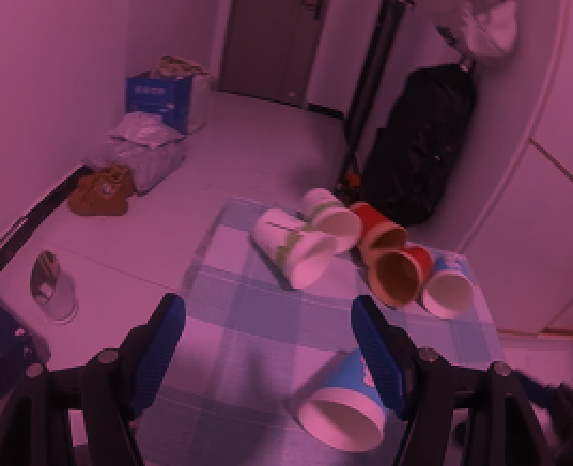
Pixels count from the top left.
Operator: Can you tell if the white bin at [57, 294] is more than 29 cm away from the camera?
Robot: yes
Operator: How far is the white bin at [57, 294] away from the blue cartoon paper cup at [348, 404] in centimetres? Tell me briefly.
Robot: Around 65.9 cm.
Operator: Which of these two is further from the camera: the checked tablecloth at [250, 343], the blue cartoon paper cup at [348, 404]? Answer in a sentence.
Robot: That's the checked tablecloth.
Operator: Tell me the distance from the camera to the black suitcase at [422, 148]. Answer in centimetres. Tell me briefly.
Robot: Close to 53.7 cm.
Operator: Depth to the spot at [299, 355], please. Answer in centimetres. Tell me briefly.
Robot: 24.8 cm, roughly.
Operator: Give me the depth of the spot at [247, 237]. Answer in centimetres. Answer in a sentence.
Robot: The depth is 35.3 cm.
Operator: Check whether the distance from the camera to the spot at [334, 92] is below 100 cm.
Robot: no
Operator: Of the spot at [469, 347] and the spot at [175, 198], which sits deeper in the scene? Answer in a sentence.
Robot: The spot at [175, 198] is the more distant one.
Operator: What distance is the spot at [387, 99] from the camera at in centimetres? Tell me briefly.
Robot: Approximately 112.8 cm.
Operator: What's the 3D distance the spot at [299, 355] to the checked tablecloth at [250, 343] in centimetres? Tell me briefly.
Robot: roughly 4.8 cm
